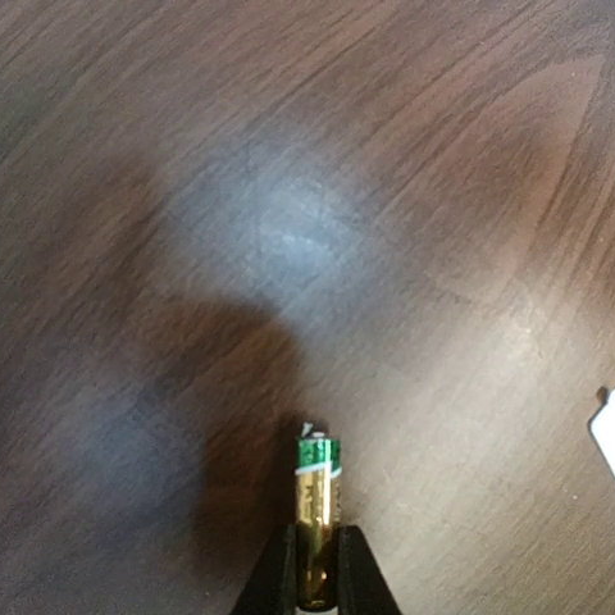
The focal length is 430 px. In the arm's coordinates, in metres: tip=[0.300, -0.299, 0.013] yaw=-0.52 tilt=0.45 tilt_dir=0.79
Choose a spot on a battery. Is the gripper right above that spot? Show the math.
Battery: pixel (317, 470)
Spot straight below the gripper: (316, 544)
Offset right in the picture ≈ 0.000 m
Offset up in the picture ≈ 0.021 m
Picture right, in the arm's axes = (cos(yaw), sin(yaw)) = (cos(-0.52), sin(-0.52)) = (0.868, -0.497)
Picture up, in the arm's axes = (-sin(yaw), cos(yaw)) = (0.497, 0.868)
Move = offset right × picture right + offset up × picture up = 0.000 × (0.868, -0.497) + 0.021 × (0.497, 0.868) = (0.010, 0.018) m
Goal = tip + move = (0.300, -0.299) + (0.010, 0.018) = (0.310, -0.281) m
Distance to move = √(0.010² + 0.018²) = 0.021 m
Lined up (within 0.02 m)? 0.021 ≥ 0.02, so no
